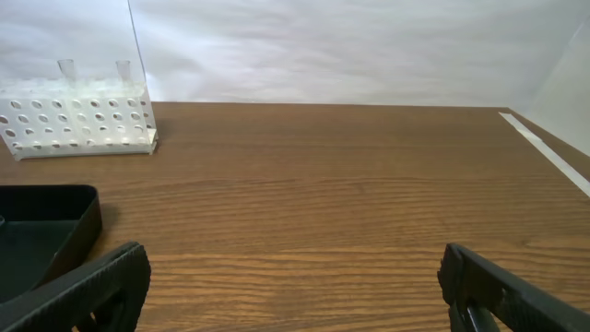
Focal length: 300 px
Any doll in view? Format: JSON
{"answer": false}
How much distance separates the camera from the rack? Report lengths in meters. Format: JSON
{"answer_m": 0.399}
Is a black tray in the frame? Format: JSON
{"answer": true}
